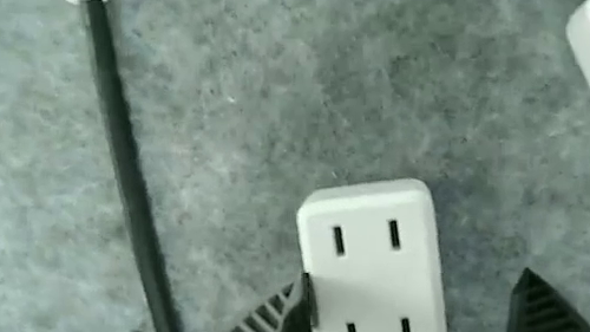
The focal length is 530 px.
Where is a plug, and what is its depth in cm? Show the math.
Pixel: (368, 235)
Edge pixels: (317, 311), (441, 294)
Size in the image = sqrt((441 - 317)^2 + (311 - 294)^2) = 125 px
Real size: about 2.7 cm
Depth = focal length * real size / size in the image = 530 * 2.7 / 125 = 11.4 cm
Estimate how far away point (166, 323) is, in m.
0.136
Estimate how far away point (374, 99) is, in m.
0.128
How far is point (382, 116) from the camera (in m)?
0.129
